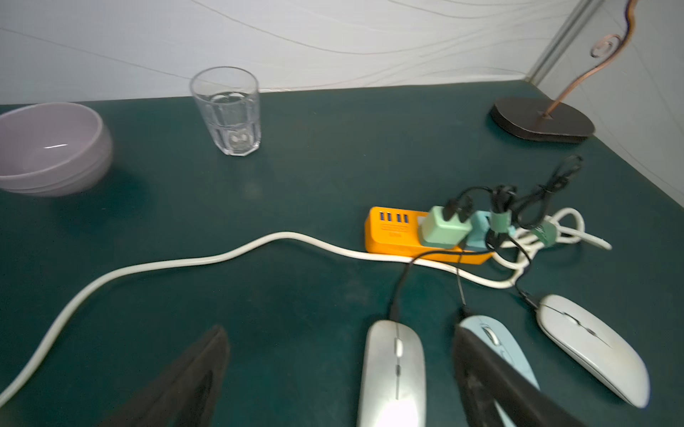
My fingers need to get to the silver mouse. Left or right, up or down, forward or back, by how much each? (Unit: centimetres) right by 5.1 cm / down by 13.6 cm / forward by 7.0 cm
